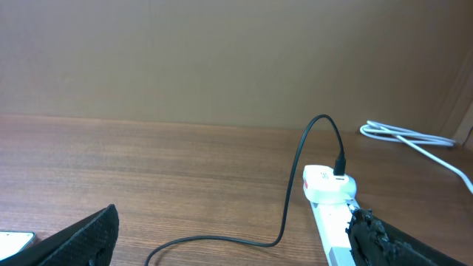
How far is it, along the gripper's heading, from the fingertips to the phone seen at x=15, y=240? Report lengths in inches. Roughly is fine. 5 in
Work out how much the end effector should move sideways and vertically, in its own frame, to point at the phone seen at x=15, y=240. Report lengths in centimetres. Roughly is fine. 27 cm to the left, 17 cm down
